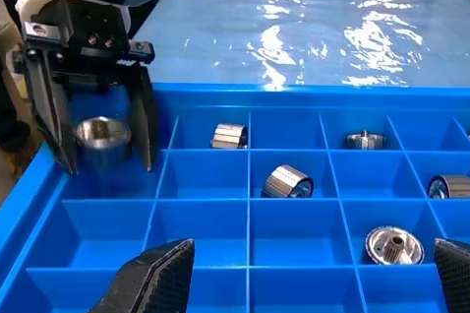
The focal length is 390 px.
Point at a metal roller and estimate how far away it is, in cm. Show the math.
Pixel: (287, 182)
Endpoints: (266, 181), (312, 181)
Size in the image = 312 - 266 = 46 px
Actual size ~ 2.9 cm
Depth = focal length * actual size / size in the image = 390 * 2.9 / 46 = 24.6 cm
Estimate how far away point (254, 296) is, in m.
0.206
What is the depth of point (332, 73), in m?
0.445
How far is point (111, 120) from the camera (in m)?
0.240
